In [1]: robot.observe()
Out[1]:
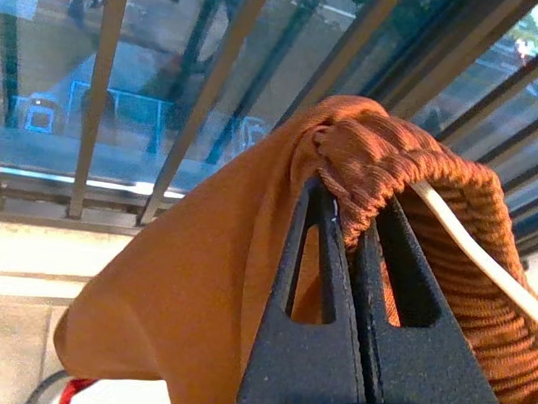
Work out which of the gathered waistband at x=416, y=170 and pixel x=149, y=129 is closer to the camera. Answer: the gathered waistband at x=416, y=170
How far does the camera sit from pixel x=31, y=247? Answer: approximately 37.0 inches
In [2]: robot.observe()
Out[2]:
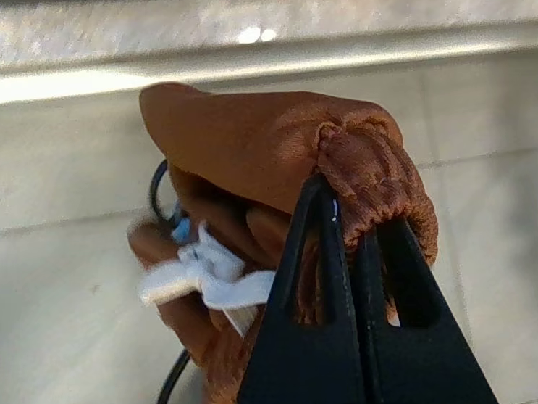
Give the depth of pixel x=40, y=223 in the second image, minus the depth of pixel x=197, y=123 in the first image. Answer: 12.1 inches
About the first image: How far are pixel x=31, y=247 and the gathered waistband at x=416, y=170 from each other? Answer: approximately 37.9 inches
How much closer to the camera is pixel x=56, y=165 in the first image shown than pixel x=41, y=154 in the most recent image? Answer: 8.3 inches
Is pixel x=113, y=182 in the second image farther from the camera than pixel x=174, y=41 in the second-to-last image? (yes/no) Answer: yes
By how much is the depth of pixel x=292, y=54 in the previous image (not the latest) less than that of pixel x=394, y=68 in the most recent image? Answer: 19.6 inches
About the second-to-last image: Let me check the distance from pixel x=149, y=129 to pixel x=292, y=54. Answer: approximately 10.7 inches
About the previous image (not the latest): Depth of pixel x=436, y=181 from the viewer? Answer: approximately 5.3 inches
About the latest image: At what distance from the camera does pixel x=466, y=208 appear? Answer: approximately 44.3 inches
